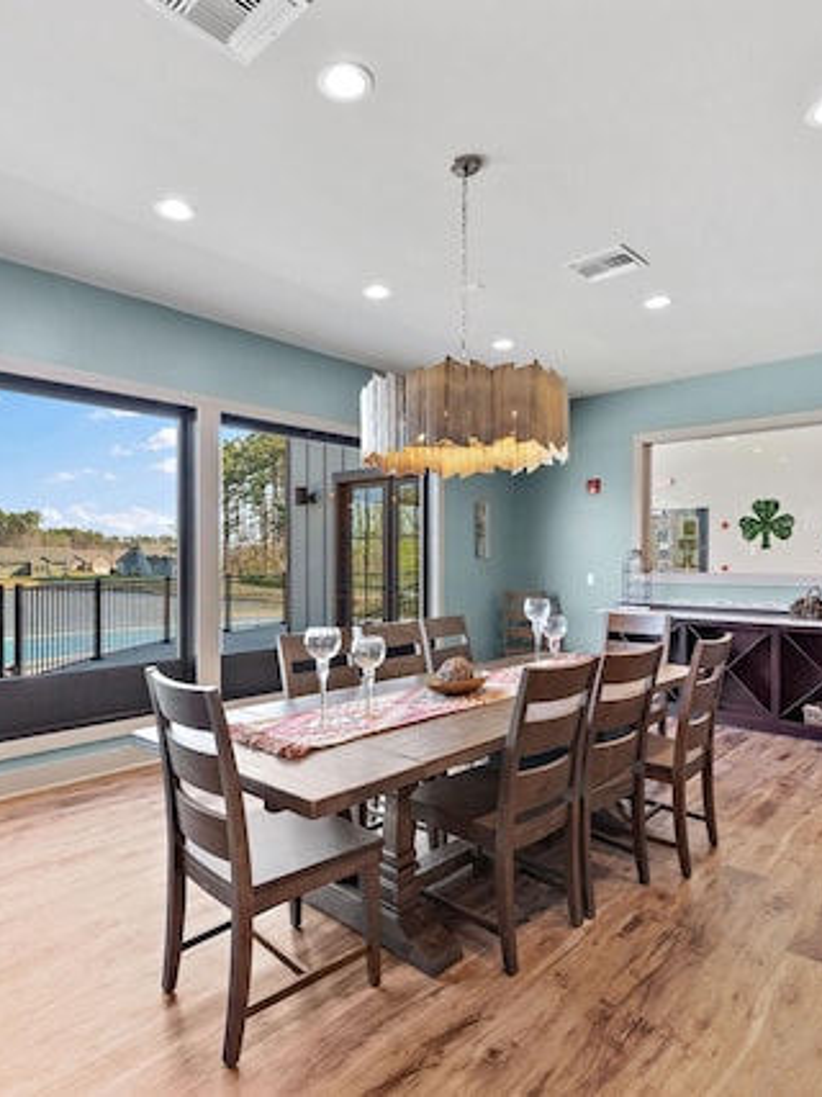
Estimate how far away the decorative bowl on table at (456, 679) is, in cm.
276.4
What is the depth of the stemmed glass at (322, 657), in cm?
246.3
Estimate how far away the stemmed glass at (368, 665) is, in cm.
241.6
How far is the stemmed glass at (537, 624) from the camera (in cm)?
321.7
